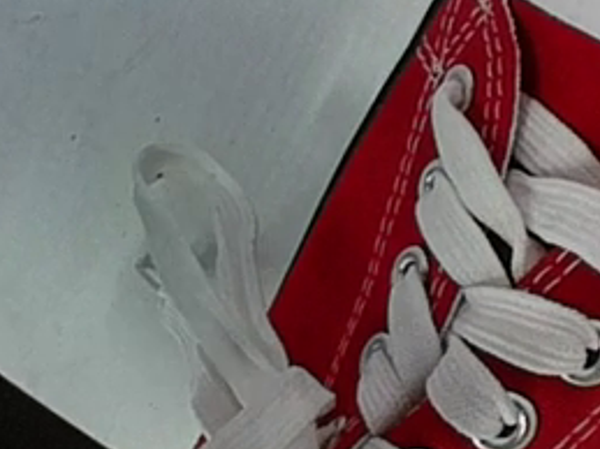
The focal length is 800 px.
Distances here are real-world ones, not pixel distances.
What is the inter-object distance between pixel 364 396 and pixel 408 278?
2.2 cm

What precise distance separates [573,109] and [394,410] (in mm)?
56

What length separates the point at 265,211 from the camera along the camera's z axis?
8.28 inches

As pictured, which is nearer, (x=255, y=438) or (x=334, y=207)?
(x=255, y=438)

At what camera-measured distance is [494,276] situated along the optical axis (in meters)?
0.124

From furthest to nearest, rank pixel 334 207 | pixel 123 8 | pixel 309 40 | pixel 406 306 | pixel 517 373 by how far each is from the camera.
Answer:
pixel 123 8 → pixel 309 40 → pixel 334 207 → pixel 406 306 → pixel 517 373

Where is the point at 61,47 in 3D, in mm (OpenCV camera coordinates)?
(-84, -62, 267)

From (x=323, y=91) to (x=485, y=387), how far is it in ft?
0.341

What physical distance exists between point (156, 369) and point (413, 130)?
4.83 inches

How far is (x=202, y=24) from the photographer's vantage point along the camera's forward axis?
227 millimetres

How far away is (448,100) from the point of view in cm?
13.5

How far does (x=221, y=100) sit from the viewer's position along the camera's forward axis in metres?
0.221

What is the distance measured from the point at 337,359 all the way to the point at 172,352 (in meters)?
0.092

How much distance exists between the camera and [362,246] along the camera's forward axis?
15.6cm

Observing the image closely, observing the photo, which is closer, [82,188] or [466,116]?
[466,116]

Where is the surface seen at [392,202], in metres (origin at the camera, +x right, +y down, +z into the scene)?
(0.017, -0.004, 0.148)

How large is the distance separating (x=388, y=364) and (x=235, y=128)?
10.2cm

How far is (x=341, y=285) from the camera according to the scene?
15.9 cm

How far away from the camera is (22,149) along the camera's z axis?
10.98 inches

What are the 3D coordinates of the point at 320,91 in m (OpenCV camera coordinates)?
(0.005, -0.034, 0.200)

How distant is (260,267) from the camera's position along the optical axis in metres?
0.210

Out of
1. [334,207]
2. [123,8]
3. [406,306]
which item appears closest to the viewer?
[406,306]

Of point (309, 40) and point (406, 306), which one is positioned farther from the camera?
point (309, 40)
